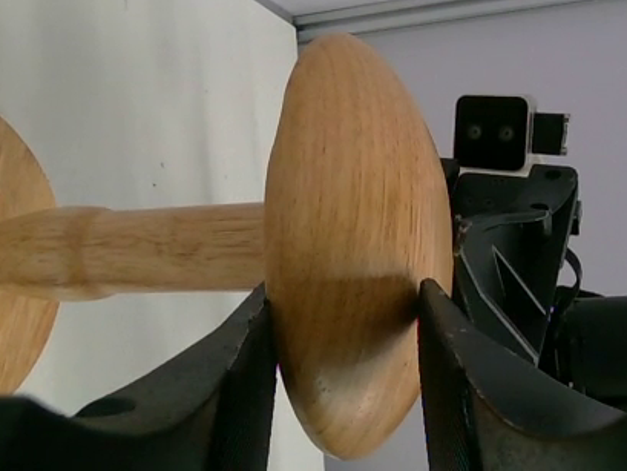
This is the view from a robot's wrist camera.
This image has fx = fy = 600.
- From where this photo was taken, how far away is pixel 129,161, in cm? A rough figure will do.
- The depth is 41 cm.
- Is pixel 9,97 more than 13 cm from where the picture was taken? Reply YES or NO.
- YES
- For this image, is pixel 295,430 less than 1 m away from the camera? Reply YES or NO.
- YES
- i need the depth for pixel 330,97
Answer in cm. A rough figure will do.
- 13 cm, roughly.
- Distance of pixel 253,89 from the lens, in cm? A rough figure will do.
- 61 cm.
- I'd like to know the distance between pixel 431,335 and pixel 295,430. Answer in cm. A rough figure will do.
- 58 cm or so.
